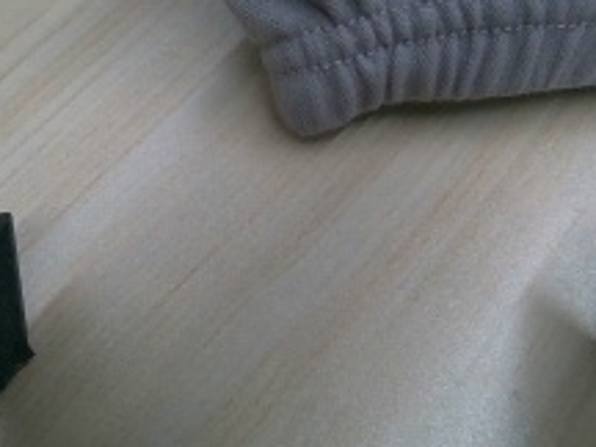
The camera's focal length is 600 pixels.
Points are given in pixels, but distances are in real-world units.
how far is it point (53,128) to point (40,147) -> 0.5 cm
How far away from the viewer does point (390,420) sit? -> 9.6 cm
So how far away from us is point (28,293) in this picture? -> 10.0 cm
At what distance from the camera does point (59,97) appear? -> 11.6 cm
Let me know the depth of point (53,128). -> 11.3 cm
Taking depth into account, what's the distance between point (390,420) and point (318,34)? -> 6.2 cm
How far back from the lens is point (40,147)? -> 11.2 cm
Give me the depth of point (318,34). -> 9.4 cm
